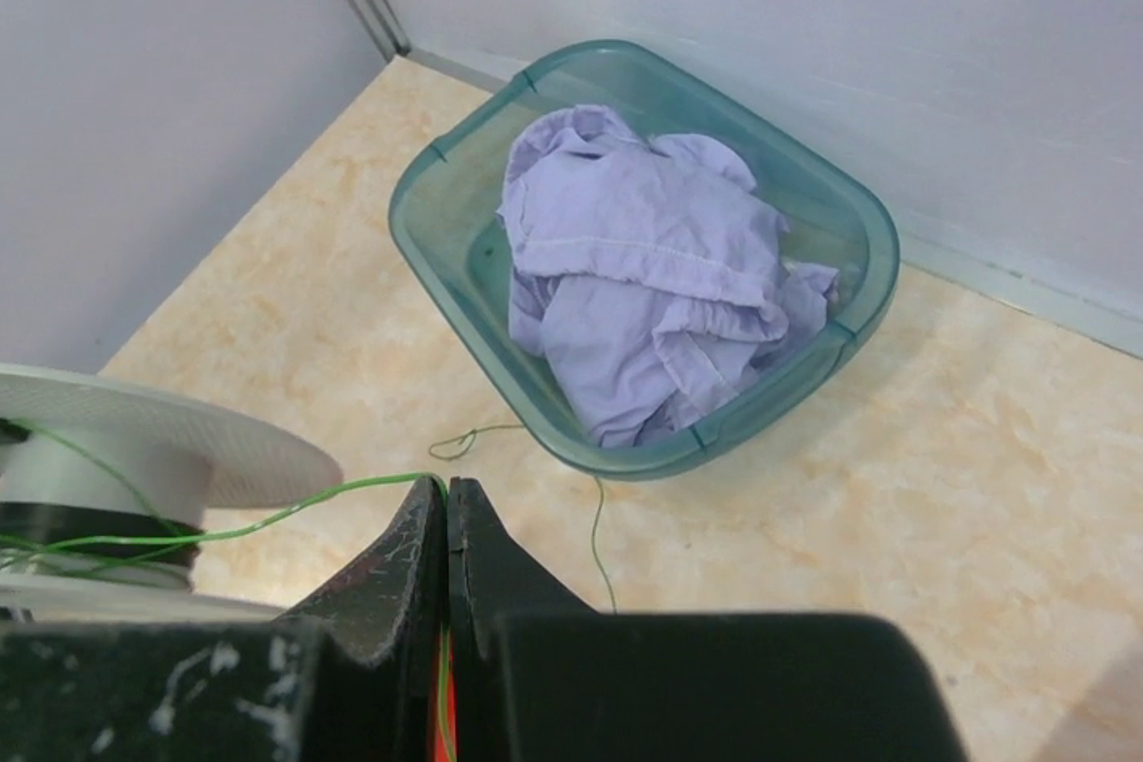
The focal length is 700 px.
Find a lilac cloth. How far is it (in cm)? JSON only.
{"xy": [662, 310], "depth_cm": 45.9}
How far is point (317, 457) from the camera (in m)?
0.28
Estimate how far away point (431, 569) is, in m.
0.09
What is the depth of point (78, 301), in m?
0.80
